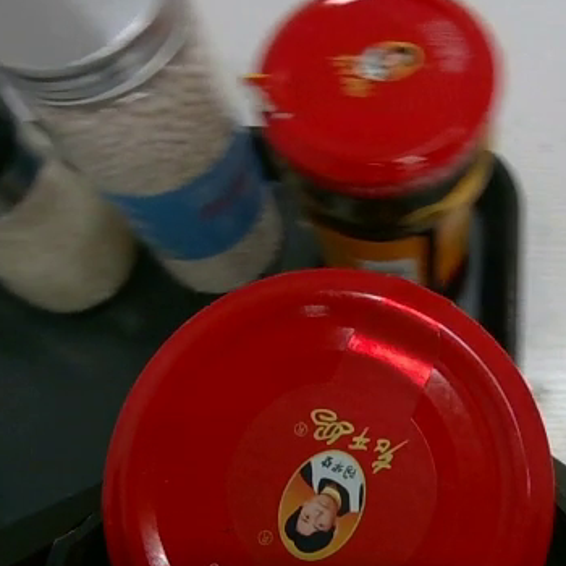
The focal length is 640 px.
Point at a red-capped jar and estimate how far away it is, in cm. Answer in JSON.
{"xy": [377, 81], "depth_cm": 16.4}
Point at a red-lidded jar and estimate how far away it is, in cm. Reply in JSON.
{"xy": [327, 485], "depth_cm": 8.9}
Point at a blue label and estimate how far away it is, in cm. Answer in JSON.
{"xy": [198, 220], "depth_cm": 23.5}
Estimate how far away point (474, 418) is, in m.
0.091
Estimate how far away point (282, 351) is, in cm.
9.4
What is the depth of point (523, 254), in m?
0.294
